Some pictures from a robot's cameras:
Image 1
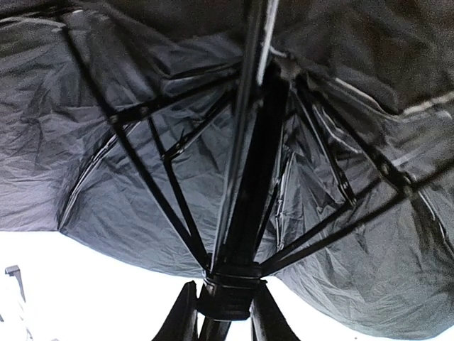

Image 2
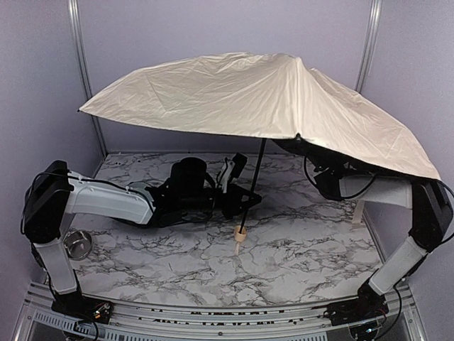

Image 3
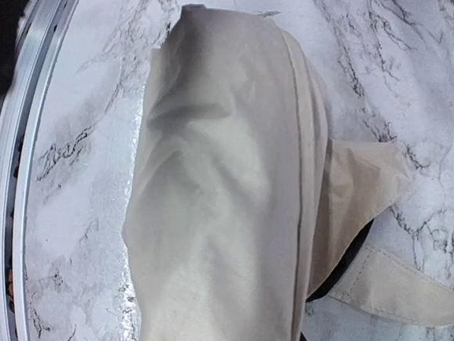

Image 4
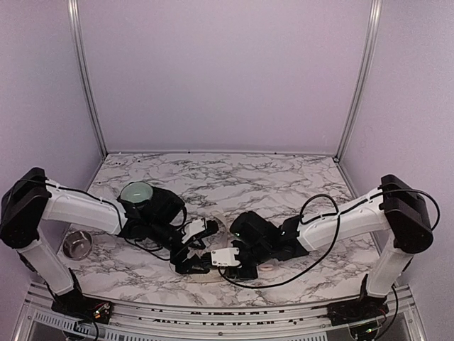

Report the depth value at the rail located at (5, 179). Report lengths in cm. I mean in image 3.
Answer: Around 12.4 cm.
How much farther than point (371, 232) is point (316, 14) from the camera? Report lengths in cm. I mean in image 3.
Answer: By about 2.0 cm.
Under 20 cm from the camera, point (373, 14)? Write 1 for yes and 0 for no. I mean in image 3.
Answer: 1
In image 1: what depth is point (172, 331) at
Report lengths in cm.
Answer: Looks like 6.0 cm.
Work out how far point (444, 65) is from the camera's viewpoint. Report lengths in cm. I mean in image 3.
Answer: 13.3 cm from the camera.
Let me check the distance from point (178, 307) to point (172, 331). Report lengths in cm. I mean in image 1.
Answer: Roughly 1.2 cm.
